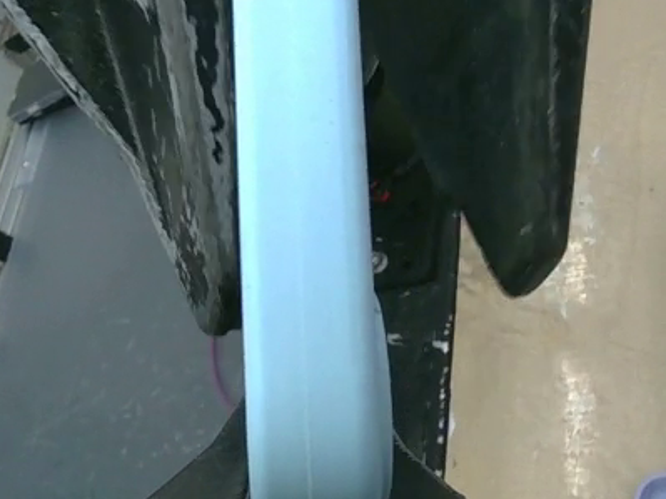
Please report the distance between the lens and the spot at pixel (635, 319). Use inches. 13.5
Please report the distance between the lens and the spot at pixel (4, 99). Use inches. 112.4
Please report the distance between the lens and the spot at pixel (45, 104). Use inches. 30.9
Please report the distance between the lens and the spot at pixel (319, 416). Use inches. 2.4
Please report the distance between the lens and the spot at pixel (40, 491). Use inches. 21.3
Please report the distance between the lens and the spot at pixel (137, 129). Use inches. 4.0
